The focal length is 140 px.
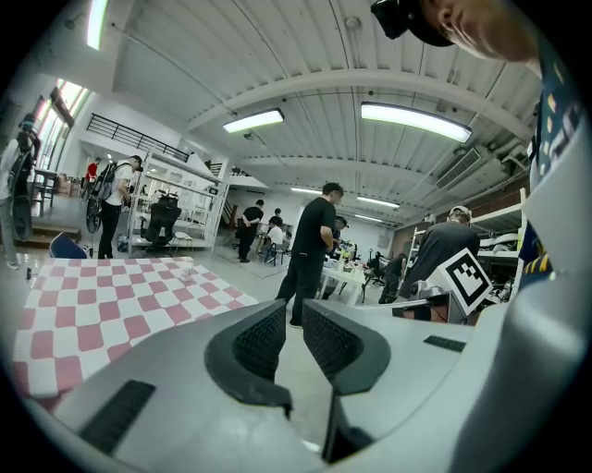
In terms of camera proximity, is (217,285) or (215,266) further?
(215,266)

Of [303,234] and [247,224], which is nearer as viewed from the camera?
[303,234]

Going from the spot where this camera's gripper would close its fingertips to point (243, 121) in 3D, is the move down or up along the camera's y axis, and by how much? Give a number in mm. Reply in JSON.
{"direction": "up", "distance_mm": 1763}

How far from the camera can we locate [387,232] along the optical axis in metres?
4.791

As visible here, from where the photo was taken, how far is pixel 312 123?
76.28 inches

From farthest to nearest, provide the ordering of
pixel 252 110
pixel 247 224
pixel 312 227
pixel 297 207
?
pixel 297 207, pixel 247 224, pixel 252 110, pixel 312 227

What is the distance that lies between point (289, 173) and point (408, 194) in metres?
3.543

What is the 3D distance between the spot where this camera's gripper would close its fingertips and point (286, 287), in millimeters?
1644

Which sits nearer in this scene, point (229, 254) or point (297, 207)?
point (229, 254)

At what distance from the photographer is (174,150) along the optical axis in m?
5.540

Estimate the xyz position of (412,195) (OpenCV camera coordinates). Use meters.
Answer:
(3.297, -1.087, 3.160)

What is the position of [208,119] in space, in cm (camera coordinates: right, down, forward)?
(-156.8, -210.0, 188.0)

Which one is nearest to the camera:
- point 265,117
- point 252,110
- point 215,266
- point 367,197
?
point 265,117

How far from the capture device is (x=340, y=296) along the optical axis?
9.177 ft

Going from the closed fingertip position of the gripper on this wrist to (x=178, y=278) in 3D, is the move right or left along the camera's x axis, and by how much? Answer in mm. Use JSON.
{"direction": "left", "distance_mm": 533}

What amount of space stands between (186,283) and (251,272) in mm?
2537

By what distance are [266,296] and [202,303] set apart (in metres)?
1.878

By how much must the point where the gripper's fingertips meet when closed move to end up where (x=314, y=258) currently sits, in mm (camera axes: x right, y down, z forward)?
(202, 195, 1297)

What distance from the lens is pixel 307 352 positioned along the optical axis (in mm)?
1161

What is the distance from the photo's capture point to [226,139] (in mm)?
2910

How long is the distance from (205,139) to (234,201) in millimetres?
3209

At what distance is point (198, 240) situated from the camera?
3.346 metres

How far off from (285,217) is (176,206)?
3614 mm

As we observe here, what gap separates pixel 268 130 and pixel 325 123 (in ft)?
3.843

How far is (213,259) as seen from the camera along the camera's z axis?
9.727 feet

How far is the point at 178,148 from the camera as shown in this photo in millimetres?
5828

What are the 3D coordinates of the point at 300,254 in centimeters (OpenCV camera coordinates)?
(6.0, 21.5, 144.4)
